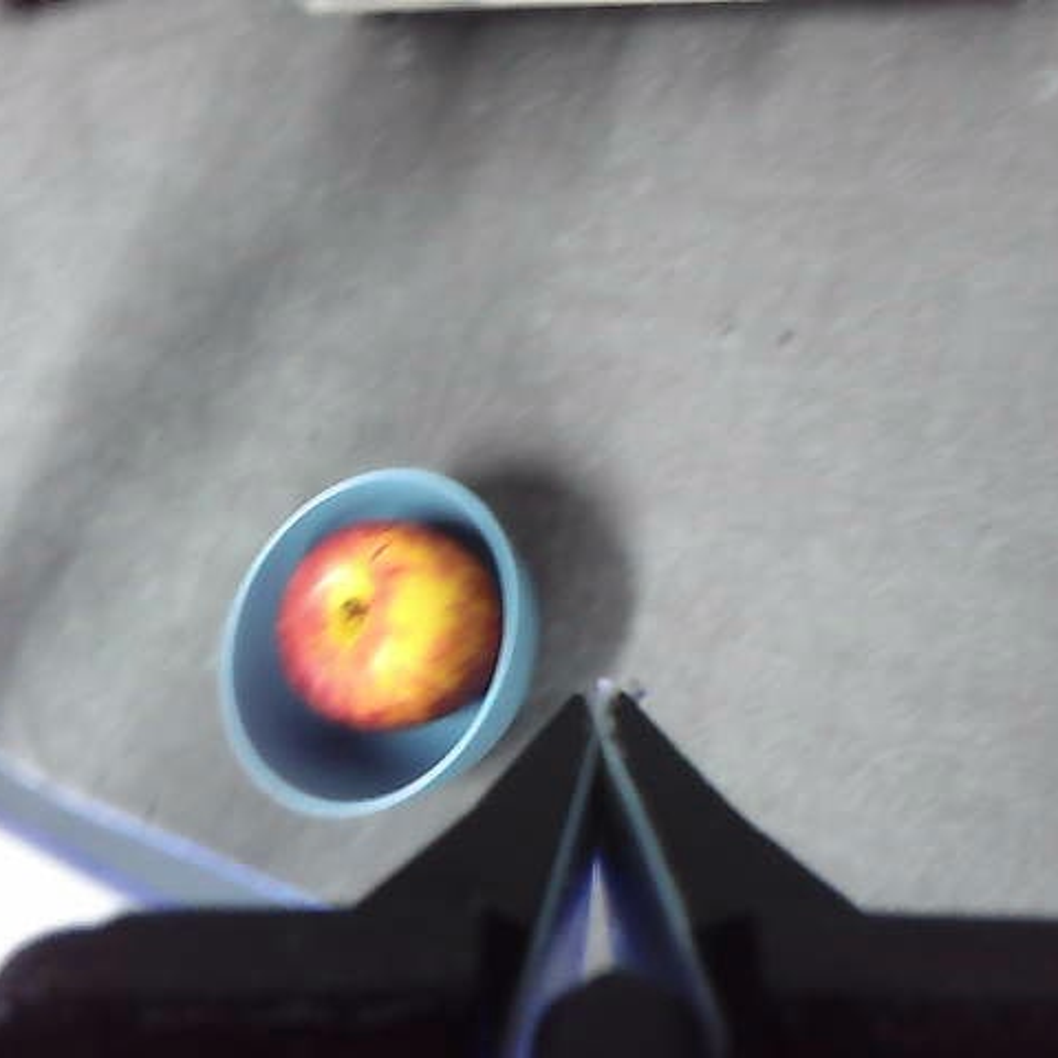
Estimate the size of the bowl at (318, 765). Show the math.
Actual size ≈ 12.3 cm
Edge pixels: (226, 726), (519, 559)
Size in the image = √((519 - 226)² + (726 - 559)²) = 337 px
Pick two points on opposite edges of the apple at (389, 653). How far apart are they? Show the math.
Actual size ≈ 7.3 cm
Edge pixels: (389, 521), (389, 728)
Size in the image = 728 - 521 = 207 px
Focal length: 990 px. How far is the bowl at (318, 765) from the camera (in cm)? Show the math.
Depth = focal length × actual size / size in the image = 990 × 12.3 / 337 = 36.1 cm
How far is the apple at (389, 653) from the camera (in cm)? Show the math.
Depth = focal length × actual size / size in the image = 990 × 7.3 / 207 = 34.9 cm
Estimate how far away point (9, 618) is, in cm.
50.3
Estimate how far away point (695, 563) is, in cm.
36.8
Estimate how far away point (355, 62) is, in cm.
52.2
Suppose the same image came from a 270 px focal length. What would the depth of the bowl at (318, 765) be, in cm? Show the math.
Depth = focal length × actual size / size in the image = 270 × 12.3 / 337 = 9.9 cm
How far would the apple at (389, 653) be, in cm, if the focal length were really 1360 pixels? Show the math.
Depth = focal length × actual size / size in the image = 1360 × 7.3 / 207 = 48.0 cm
